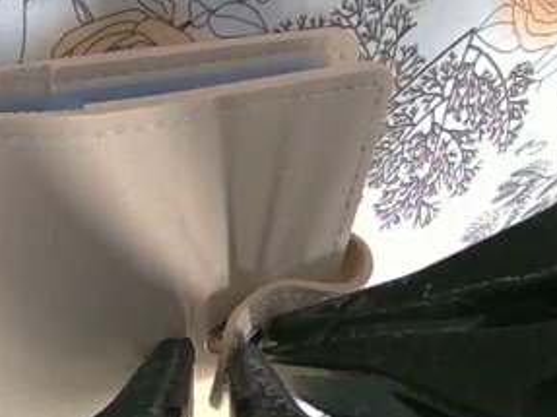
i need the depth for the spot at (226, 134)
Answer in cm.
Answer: Estimated at 12.4 centimetres.
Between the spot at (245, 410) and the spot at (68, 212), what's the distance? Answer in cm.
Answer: Roughly 3.7 centimetres.
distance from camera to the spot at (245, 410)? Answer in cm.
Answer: The spot at (245, 410) sits about 11.3 centimetres away.
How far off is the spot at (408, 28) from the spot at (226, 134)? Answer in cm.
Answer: That's roughly 5.5 centimetres.
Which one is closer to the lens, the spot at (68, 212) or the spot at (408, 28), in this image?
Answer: I'd say the spot at (68, 212).
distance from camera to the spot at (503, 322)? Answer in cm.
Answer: 11.0 centimetres.
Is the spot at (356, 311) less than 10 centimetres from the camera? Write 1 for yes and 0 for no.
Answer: 0
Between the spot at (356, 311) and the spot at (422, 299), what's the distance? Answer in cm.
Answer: About 1.5 centimetres, straight-line.
